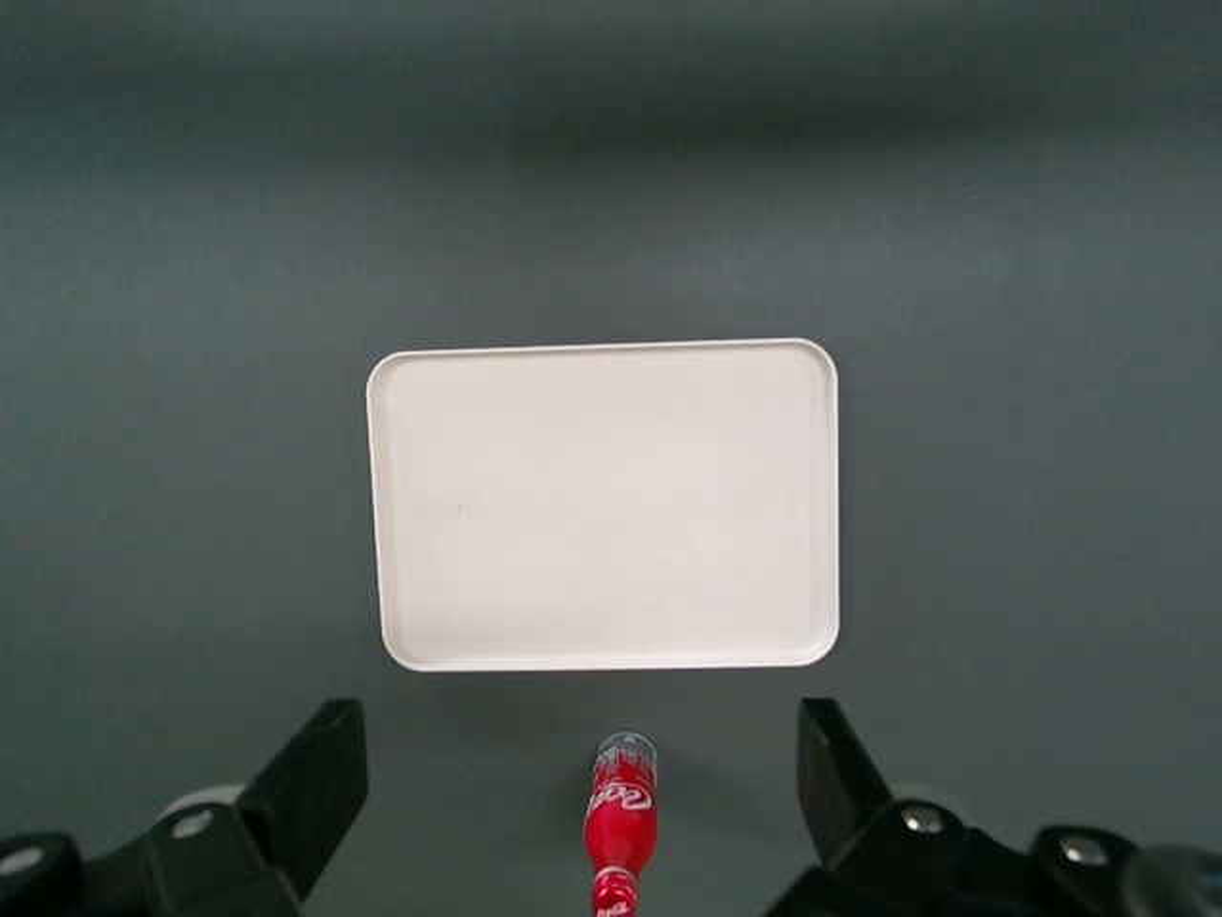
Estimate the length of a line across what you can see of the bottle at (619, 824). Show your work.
Physical size ≈ 5.0 cm
Endpoints: (585, 824), (655, 824)
Apparent size = 655 − 585 = 70 px
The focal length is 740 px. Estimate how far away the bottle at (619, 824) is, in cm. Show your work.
Depth = focal length × physical size ÷ apparent size = 740 × 5.0 ÷ 70 = 52.9 cm
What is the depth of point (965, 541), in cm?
60.0
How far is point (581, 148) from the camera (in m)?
0.581
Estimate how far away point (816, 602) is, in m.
0.609
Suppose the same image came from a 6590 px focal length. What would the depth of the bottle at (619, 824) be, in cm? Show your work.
Depth = focal length × physical size ÷ apparent size = 6590 × 5.0 ÷ 70 = 470.7 cm
